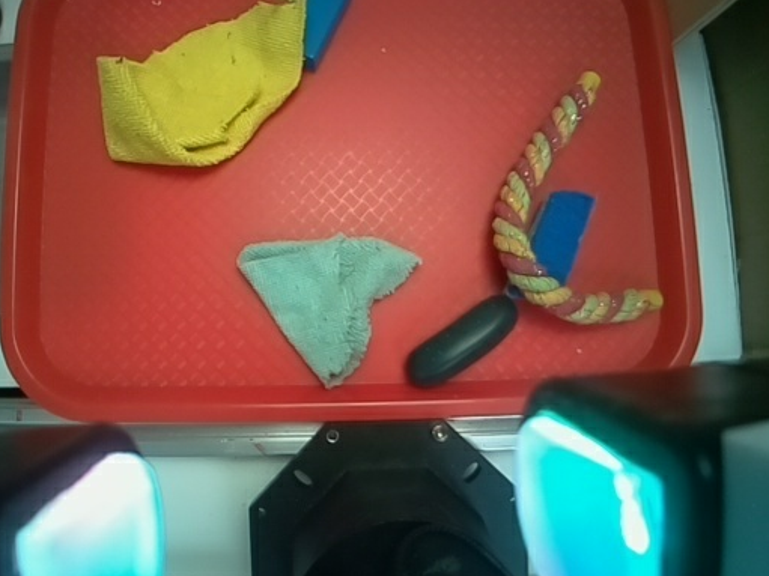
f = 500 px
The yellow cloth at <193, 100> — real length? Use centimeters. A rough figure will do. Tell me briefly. The object referred to as the yellow cloth at <193, 100> is roughly 13 cm long.
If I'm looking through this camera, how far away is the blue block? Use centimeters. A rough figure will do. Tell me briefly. The range from the camera to the blue block is 29 cm.
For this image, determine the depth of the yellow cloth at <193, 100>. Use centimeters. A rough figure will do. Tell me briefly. The range from the camera to the yellow cloth at <193, 100> is 29 cm.
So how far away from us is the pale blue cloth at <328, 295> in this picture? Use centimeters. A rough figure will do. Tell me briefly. In camera coordinates, the pale blue cloth at <328, 295> has a depth of 28 cm.
